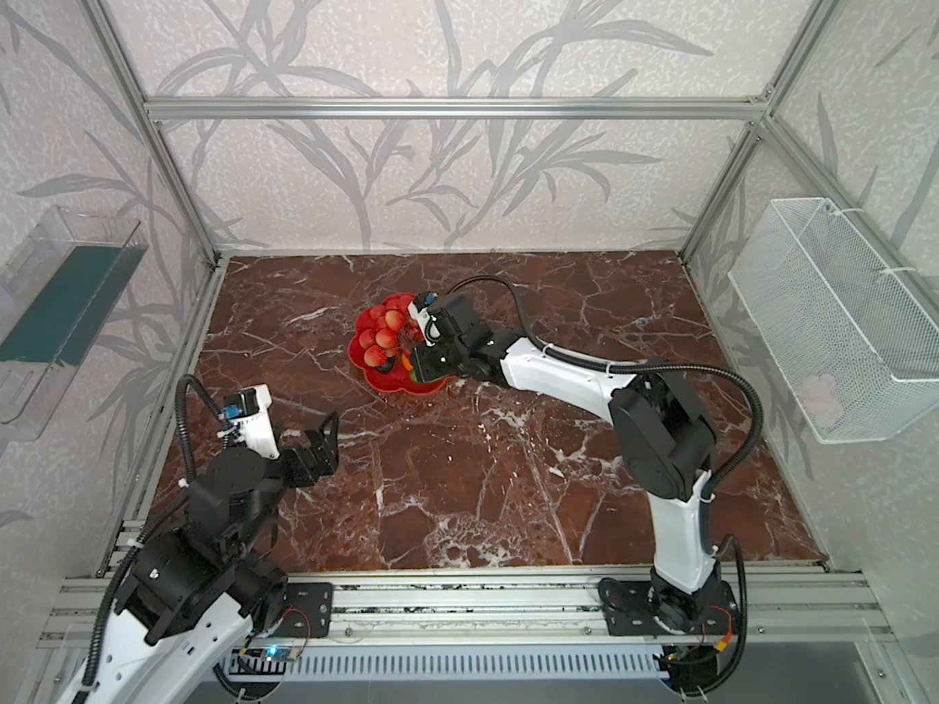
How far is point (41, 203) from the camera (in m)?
0.742
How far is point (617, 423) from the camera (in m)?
0.528
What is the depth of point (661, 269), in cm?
121.7
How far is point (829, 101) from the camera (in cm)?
85.1
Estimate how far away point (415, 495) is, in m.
0.873
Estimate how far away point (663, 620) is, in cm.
72.8
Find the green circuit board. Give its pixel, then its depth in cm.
(273, 652), 72.0 cm
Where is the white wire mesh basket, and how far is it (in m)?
(834, 349), 0.813 m
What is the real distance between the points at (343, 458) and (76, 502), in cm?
42.9
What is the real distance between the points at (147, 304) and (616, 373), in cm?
90.6
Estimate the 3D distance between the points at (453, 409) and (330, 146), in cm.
59.6
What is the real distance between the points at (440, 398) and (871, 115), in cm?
84.6
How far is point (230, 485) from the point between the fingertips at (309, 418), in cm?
22.4
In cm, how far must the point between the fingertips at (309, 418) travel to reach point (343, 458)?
23.0
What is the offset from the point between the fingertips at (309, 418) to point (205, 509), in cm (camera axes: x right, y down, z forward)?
-4.9, 3.6, -22.3
